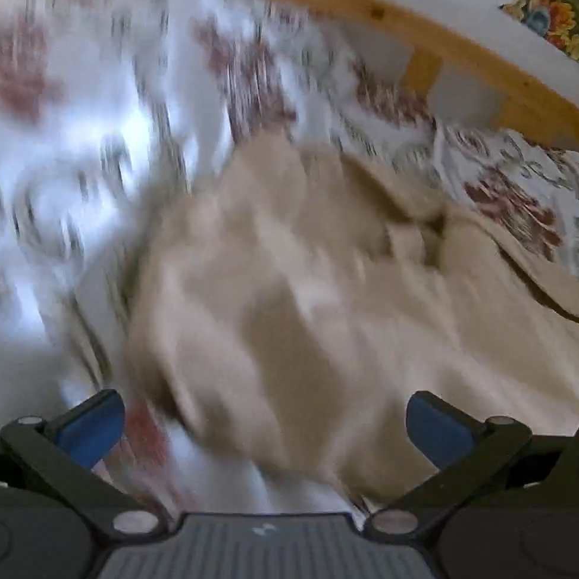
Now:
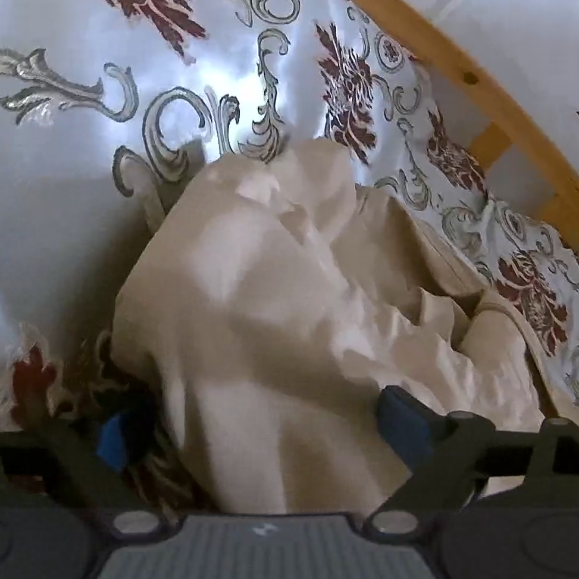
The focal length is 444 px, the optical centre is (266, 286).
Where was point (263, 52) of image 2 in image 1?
[141, 82]
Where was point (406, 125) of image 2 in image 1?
[326, 85]
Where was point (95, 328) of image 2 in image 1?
hidden
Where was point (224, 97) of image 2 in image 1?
[106, 149]
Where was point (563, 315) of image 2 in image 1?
[550, 218]
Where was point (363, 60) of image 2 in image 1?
[257, 39]
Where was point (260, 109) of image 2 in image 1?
[152, 143]
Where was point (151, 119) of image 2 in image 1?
[25, 217]
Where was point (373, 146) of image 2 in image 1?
[297, 122]
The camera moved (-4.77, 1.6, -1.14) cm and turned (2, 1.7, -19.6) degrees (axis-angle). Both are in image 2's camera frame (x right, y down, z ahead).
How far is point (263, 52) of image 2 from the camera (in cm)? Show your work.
Same point in image 1: (141, 82)
Lens distortion: too large to triangulate
Depth ~ 33.0 cm
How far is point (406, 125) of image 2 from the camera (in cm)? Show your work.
Same point in image 1: (326, 85)
Lens distortion: too large to triangulate
Depth ~ 56.3 cm
